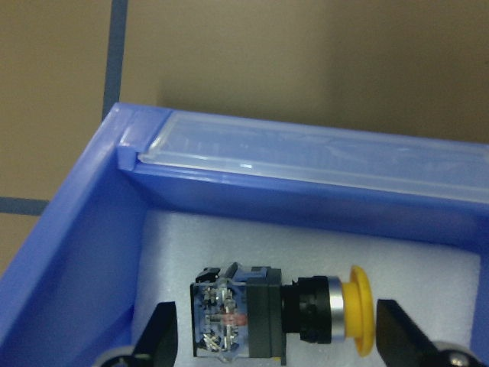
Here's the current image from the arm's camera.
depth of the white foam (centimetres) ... 18.1
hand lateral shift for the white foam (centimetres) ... right: 8.2
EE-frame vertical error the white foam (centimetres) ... up: 0.7
